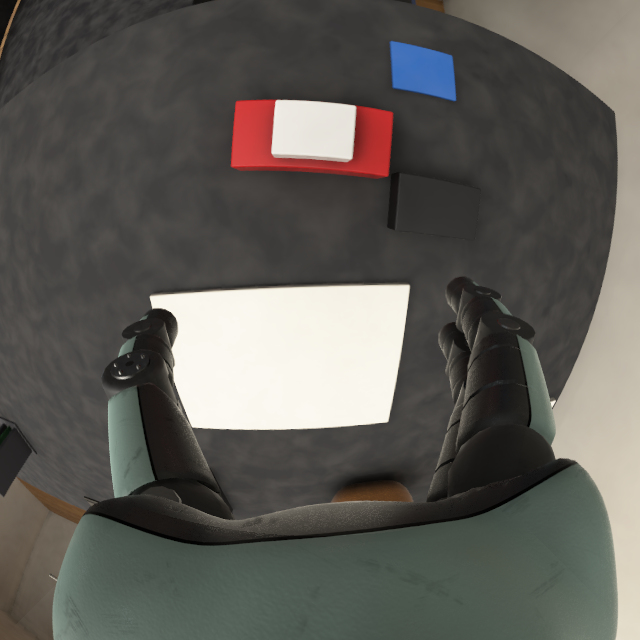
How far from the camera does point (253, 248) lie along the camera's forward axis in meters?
0.255

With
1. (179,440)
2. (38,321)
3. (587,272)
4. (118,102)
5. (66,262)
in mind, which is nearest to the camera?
(179,440)

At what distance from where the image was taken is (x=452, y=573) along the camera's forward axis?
17mm

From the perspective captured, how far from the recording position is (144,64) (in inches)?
6.01

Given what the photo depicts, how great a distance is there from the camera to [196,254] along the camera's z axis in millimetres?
252

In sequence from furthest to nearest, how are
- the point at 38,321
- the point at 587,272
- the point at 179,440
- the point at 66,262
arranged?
the point at 587,272, the point at 38,321, the point at 66,262, the point at 179,440

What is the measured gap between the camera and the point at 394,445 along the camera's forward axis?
1.305 ft

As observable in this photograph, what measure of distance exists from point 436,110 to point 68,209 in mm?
420

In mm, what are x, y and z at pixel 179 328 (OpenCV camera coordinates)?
(-155, 9, 277)

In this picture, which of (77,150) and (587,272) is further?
(587,272)

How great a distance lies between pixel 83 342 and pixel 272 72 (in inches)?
15.76

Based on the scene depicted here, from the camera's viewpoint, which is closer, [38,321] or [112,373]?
[112,373]

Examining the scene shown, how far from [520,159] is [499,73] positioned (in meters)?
0.110

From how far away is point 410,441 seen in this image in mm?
397

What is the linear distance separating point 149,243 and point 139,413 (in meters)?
0.243

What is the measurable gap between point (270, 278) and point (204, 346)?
10.8cm

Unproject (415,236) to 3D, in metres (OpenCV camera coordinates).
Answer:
(0.097, -0.085, 0.260)

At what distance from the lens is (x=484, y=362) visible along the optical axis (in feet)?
0.230

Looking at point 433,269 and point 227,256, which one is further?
point 433,269

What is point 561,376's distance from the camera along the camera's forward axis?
38.1 centimetres

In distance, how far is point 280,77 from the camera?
0.600ft

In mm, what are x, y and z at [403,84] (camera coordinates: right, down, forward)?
(80, -225, 186)

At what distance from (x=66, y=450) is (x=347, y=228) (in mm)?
744
